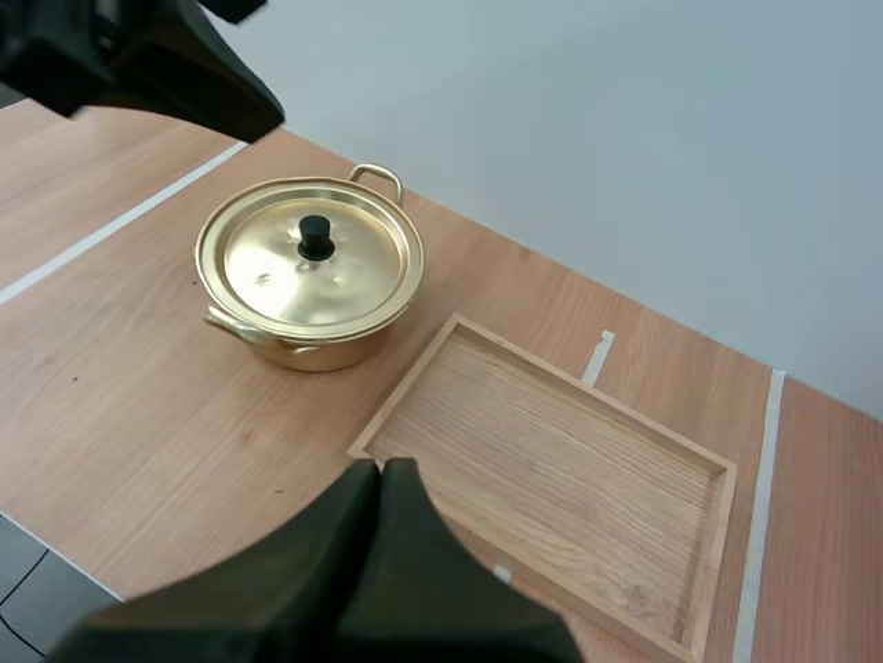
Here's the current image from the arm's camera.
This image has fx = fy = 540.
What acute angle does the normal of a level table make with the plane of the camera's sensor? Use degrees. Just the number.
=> 51
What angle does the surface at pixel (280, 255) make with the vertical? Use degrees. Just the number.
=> 80
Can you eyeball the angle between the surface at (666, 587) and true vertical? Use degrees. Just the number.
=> 90
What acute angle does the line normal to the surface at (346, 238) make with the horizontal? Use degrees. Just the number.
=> 80
